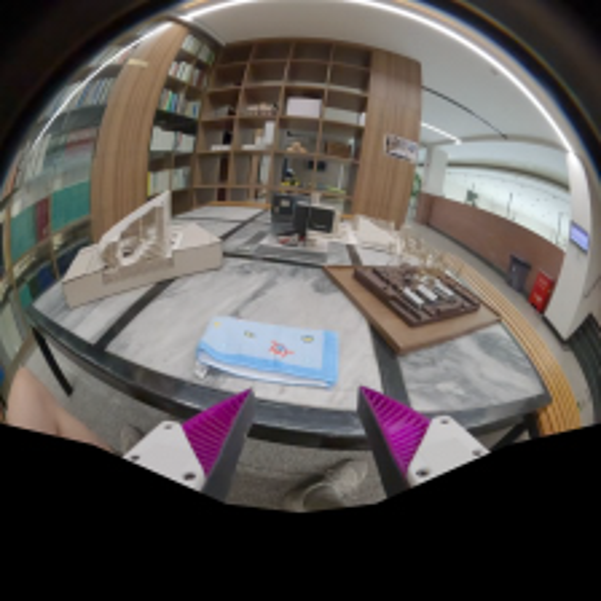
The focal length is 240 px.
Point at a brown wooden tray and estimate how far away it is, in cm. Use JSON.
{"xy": [403, 339], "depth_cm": 49.7}
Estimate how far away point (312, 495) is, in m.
0.431
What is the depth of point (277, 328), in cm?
46.6
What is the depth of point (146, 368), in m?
0.334
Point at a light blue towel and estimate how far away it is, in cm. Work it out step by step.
Position in the image: (248, 350)
Edge pixels: (203, 343), (336, 361)
Size in pixels = sqrt((336 - 203)**2 + (361 - 343)**2) = 134 px
Real size ~ 23.8 cm
Distance from the camera = focal length * real size / size in pixels = 240 * 23.8 / 134 = 42.6 cm
